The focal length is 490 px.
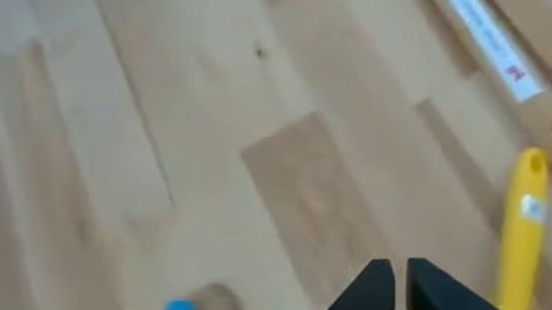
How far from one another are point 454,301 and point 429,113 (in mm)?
175

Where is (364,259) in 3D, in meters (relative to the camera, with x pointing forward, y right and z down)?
(0.222, 0.041, 0.049)

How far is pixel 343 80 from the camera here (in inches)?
10.27

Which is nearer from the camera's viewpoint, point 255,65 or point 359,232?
point 359,232

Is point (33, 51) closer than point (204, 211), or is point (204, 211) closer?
point (204, 211)

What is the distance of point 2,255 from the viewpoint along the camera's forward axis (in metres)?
0.290

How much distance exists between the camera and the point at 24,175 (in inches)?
12.04

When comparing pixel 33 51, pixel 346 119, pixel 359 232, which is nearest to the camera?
pixel 359 232

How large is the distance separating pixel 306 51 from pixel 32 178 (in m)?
0.173

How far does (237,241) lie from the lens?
247 mm

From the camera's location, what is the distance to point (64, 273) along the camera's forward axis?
0.273 metres

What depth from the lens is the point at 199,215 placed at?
0.259 m

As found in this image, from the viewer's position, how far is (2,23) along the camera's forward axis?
1.180 ft

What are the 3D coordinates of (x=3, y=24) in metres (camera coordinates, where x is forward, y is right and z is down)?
(0.359, -0.174, -0.084)

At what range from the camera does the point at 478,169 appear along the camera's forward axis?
0.719 feet

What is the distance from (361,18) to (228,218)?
0.427ft

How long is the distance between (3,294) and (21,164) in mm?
74
